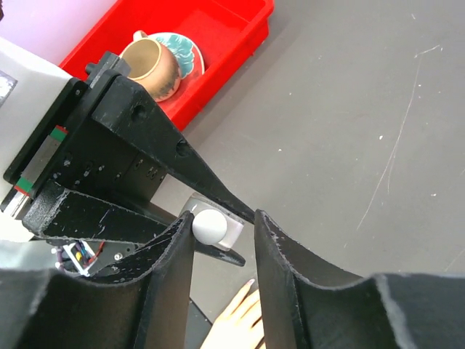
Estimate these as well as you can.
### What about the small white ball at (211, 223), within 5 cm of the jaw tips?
yes

